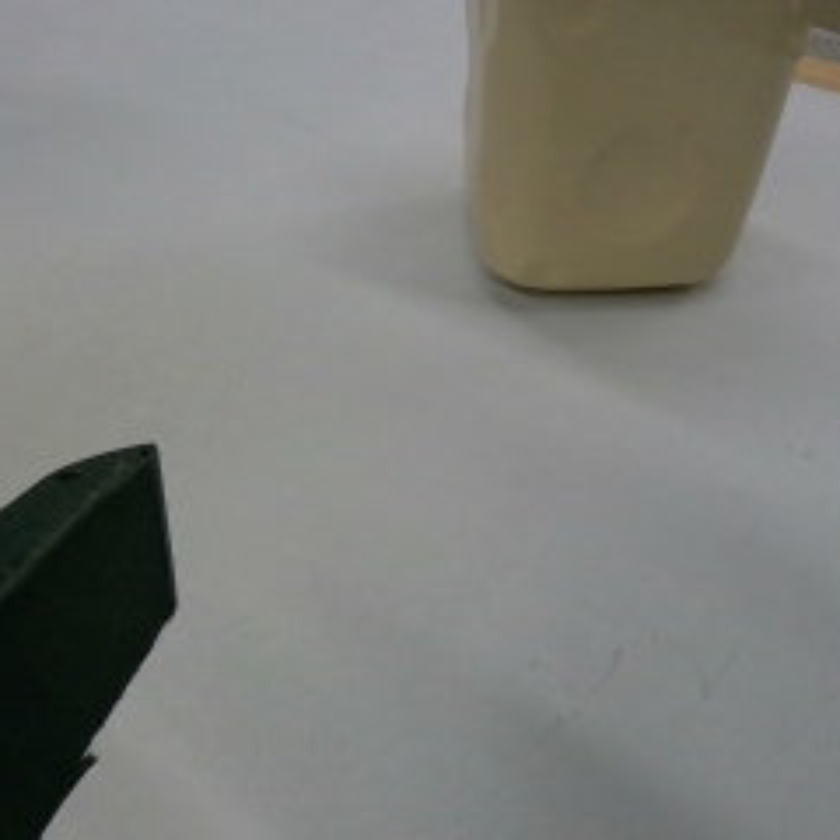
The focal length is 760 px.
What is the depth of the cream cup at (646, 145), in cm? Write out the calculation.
Actual size ≈ 8.4 cm
Endpoints: (467, 145), (771, 145)
Size in the image = 771 − 467 = 304 px
Depth = focal length × actual size / size in the image = 760 × 8.4 / 304 = 21.0 cm
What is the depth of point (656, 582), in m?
0.169
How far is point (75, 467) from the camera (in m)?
0.084
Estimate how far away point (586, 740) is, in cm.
14.5
